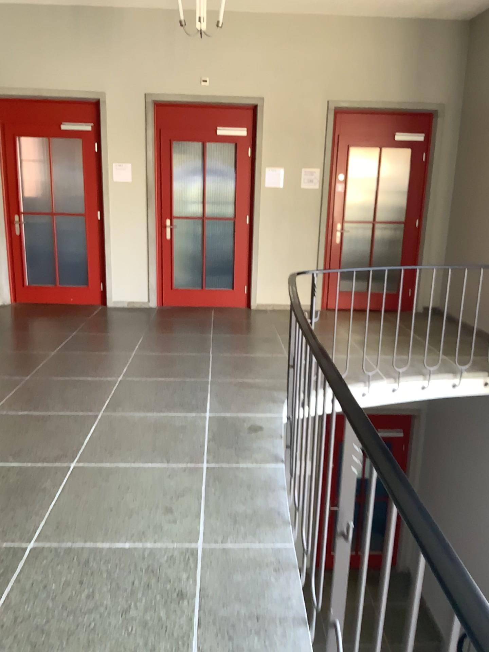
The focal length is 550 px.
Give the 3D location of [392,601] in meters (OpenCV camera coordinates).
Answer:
(0.28, 0.53, 1.05)

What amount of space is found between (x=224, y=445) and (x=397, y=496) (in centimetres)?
216

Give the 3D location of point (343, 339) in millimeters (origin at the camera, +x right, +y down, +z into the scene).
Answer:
(801, 119, 4457)

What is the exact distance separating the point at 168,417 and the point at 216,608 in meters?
1.68

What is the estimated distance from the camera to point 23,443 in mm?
3109

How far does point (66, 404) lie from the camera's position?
3654mm

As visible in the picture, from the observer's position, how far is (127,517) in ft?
8.01

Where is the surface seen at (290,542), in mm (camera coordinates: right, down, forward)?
(188, 916, 2295)

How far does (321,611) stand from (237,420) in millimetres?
1896

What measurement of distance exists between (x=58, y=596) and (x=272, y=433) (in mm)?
1633

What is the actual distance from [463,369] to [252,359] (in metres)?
1.81

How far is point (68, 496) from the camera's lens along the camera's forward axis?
2.58 metres

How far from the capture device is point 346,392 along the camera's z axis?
1.56 metres

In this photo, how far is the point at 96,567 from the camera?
6.92 feet

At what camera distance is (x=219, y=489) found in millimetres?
2691

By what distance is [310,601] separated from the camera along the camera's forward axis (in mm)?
1879

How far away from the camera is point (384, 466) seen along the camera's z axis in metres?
1.20

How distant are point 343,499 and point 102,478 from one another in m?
1.65
